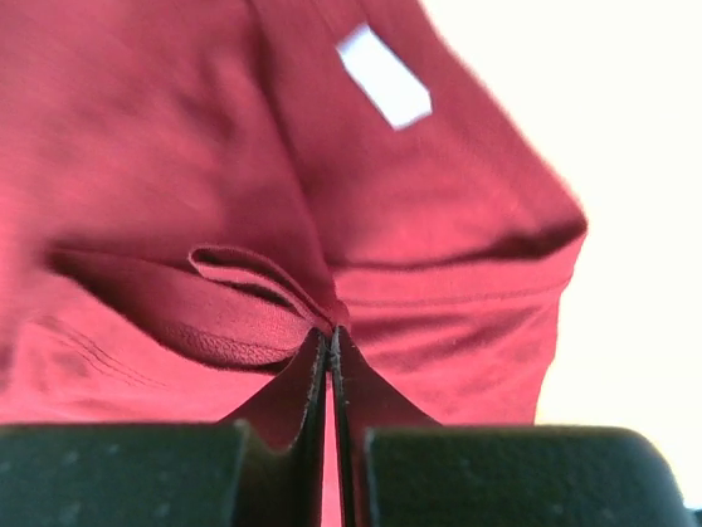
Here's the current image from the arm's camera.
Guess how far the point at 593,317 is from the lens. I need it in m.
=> Approx. 0.213 m
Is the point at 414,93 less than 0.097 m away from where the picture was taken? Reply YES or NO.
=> NO
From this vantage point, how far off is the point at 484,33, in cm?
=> Approx. 14.8 cm
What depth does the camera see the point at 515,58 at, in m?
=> Approx. 0.152 m
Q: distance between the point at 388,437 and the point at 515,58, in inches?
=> Approx. 5.8 in
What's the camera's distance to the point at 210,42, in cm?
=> Approx. 13.9 cm
